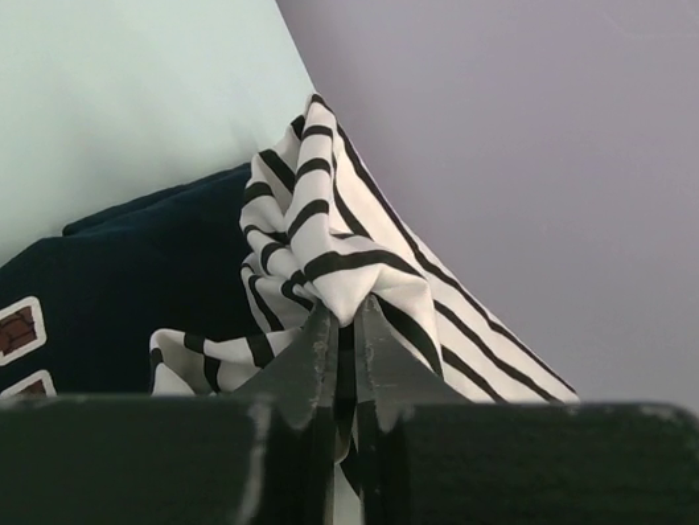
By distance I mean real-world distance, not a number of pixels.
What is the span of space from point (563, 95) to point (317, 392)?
1.166 ft

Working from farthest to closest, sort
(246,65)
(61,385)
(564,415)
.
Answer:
1. (246,65)
2. (61,385)
3. (564,415)

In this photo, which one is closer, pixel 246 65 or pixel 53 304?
pixel 53 304

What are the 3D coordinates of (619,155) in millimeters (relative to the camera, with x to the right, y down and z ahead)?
(188, -75, 362)

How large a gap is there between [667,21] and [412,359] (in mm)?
351

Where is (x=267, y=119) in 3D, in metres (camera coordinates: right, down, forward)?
(-0.054, -0.093, 0.334)

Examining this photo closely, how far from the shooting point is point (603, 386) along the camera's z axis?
40.1 centimetres

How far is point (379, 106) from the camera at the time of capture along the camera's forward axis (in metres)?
0.430

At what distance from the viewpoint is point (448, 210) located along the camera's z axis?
0.423 m

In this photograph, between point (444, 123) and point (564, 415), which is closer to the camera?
point (564, 415)

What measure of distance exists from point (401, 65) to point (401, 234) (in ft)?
0.932

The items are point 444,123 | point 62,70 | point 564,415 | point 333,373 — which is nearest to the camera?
point 564,415

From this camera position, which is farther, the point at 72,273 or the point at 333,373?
the point at 72,273

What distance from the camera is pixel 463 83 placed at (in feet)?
1.304

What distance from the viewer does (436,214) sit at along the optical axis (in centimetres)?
42.9

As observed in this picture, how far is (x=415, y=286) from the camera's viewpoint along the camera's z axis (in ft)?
0.459

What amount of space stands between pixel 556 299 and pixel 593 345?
0.044 metres

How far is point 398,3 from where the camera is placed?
405mm

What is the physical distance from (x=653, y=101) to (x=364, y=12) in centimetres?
22.8

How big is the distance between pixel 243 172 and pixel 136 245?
3.11 inches

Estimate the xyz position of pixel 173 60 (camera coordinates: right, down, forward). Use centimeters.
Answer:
(-9.5, -10.9, 27.6)

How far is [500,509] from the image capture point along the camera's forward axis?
3.5cm

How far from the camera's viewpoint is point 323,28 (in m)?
0.436
